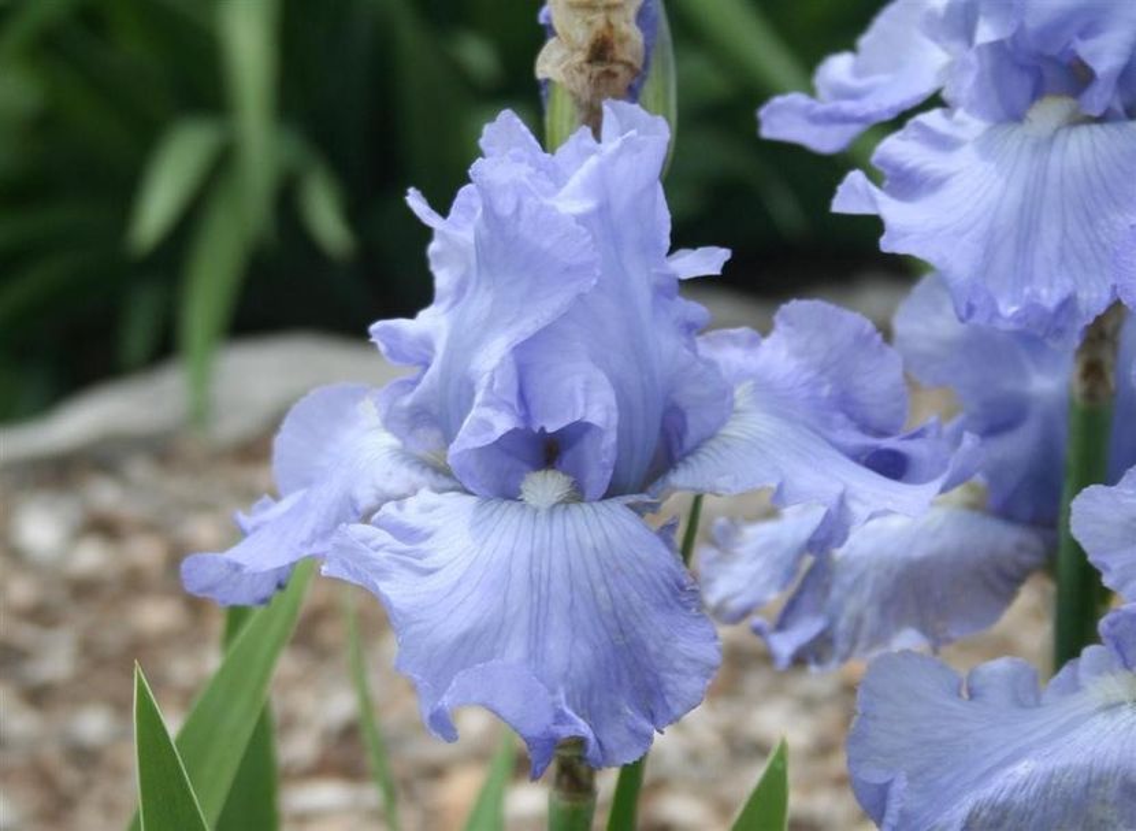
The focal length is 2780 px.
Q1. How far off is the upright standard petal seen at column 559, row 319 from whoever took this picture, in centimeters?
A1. 51.7

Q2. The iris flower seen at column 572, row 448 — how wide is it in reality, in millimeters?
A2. 125

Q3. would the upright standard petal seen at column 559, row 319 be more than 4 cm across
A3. yes

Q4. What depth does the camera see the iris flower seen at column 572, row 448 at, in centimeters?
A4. 52.0

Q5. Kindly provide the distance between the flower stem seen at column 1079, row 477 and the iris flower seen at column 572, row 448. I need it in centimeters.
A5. 10.4

